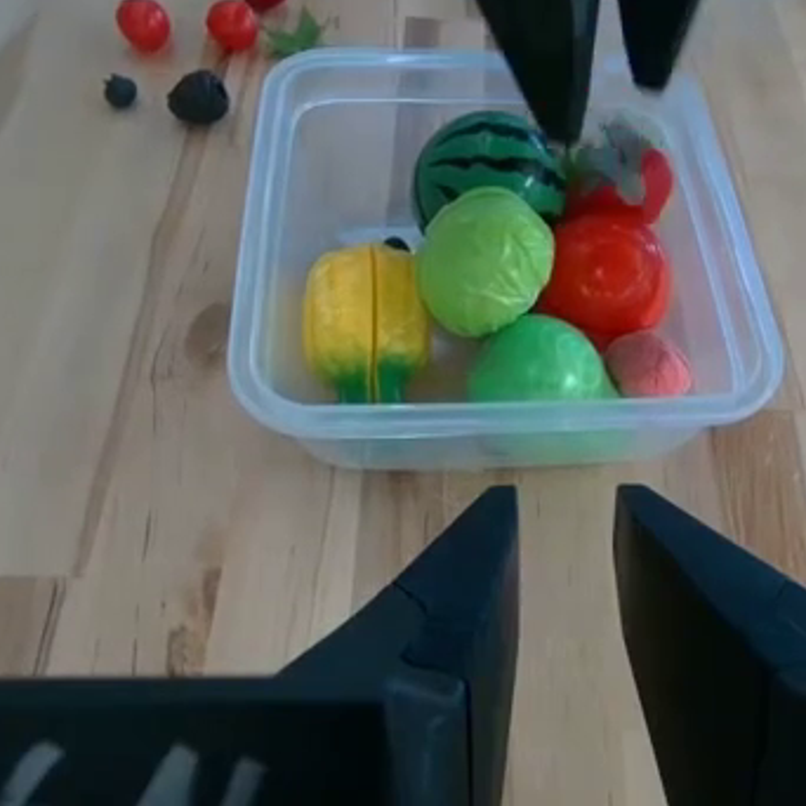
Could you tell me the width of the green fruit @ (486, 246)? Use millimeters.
48 mm
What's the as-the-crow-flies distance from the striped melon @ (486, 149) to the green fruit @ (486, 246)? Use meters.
0.061 m
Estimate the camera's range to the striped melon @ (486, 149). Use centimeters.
29.7 cm
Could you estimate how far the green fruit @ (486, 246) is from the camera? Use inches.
10.1 in
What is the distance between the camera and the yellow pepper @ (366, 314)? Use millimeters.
268 mm
